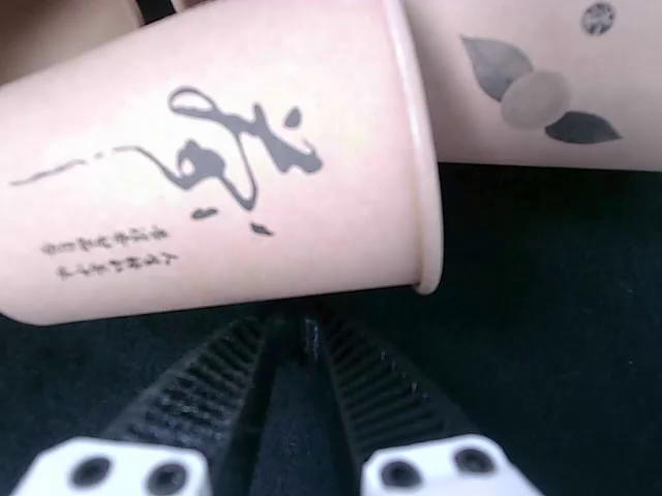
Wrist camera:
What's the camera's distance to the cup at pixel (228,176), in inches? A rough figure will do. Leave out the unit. 3
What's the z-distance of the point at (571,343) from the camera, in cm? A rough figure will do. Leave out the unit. 14
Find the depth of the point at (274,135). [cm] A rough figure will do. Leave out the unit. 8
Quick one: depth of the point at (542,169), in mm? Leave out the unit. 147
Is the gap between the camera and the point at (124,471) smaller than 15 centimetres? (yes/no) Yes.
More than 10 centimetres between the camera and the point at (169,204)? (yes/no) No.
